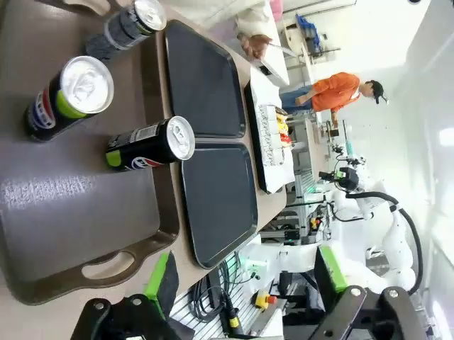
**Question:** the can near 152,144, width
(Unit: millimetres) Return JSON.
**Answer:** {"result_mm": 49}

**Question:** I want to know how far the can near 152,144 is from the camera. (Unit: millimetres) Return JSON.
**Answer:** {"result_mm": 274}

